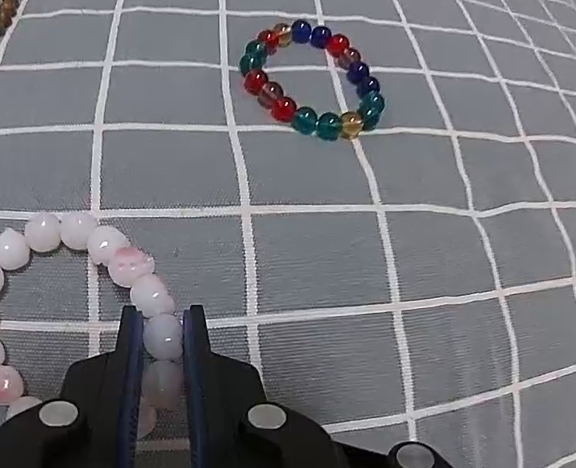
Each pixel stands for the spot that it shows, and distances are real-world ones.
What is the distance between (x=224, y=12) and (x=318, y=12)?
49 millimetres

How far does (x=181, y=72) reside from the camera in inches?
7.32

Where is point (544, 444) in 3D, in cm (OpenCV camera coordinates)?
(10.4, 7.9, 15.4)

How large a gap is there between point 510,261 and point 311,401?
0.331ft

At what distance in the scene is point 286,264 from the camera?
157mm

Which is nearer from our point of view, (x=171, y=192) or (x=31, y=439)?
(x=31, y=439)

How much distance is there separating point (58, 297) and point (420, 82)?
18.1 cm

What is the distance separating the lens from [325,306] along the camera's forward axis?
15.5 cm

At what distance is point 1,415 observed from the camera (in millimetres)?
115

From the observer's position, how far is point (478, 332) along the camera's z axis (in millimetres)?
165

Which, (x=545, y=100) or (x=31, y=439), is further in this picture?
(x=545, y=100)

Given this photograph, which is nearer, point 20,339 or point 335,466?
point 335,466

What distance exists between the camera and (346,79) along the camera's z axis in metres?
0.21

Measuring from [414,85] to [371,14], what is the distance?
52 mm

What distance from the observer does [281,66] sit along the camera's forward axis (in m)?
0.20

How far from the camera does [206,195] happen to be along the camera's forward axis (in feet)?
0.53

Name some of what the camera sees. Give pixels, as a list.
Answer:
- pink-and-white bead bracelet [30,298]
- multicoloured glass bead bracelet [311,79]

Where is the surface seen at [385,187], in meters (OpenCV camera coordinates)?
(0.038, -0.017, 0.181)
